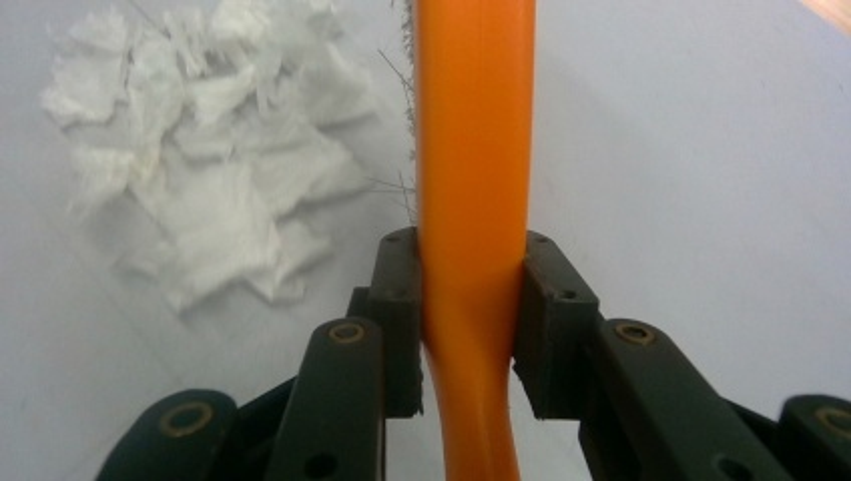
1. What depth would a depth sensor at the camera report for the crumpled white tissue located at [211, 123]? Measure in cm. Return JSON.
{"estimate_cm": 20.4}
